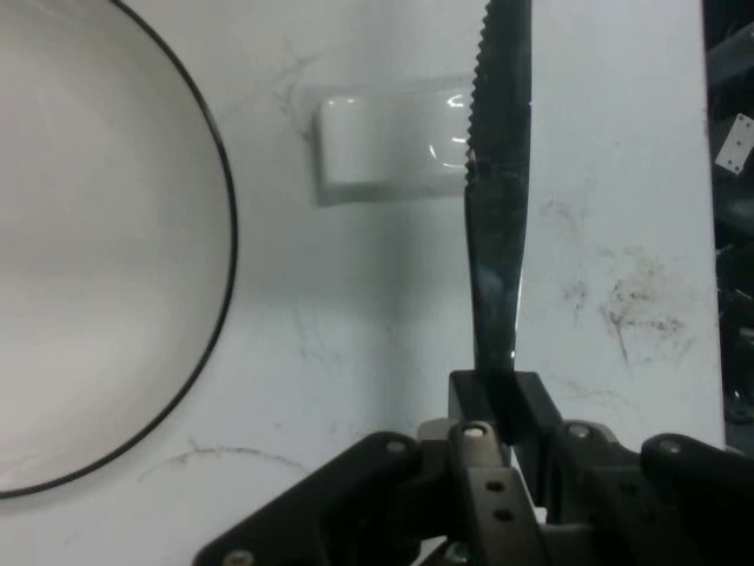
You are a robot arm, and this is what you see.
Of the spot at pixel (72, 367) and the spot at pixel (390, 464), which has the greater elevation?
the spot at pixel (390, 464)
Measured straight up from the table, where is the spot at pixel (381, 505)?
approximately 13.6cm
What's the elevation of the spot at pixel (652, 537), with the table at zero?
approximately 16.6cm
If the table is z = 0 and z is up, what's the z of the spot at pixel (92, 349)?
approximately 0.0cm
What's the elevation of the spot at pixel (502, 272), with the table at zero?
approximately 8.5cm
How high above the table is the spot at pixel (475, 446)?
approximately 13.0cm
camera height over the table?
approximately 26.0cm
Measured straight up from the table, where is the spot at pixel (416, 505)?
approximately 13.1cm
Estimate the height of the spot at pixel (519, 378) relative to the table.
approximately 9.2cm
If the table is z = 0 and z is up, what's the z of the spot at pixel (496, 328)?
approximately 8.3cm
